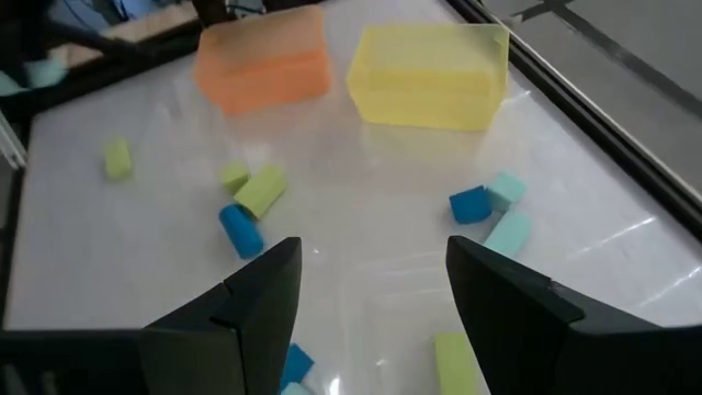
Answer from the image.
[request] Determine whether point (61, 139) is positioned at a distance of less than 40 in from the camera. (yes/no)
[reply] Yes
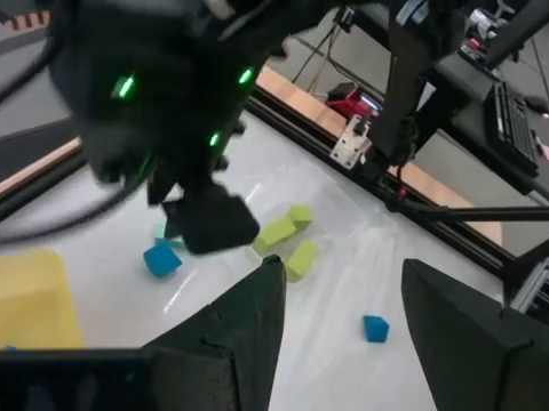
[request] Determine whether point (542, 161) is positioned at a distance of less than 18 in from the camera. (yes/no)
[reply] No
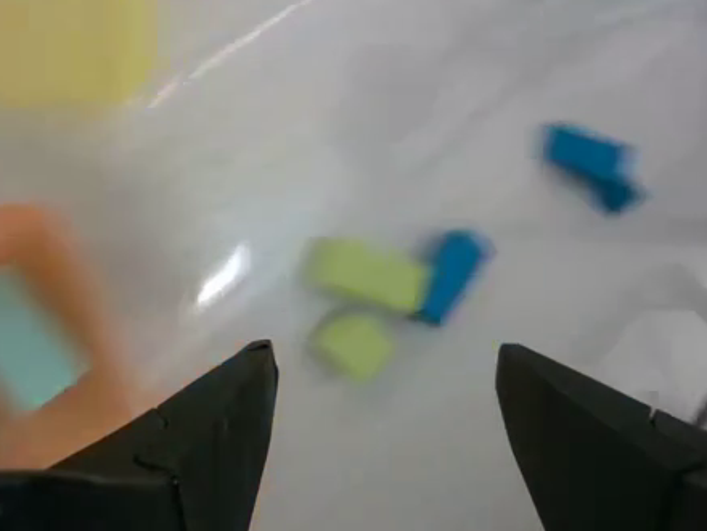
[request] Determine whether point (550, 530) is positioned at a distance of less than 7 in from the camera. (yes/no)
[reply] Yes
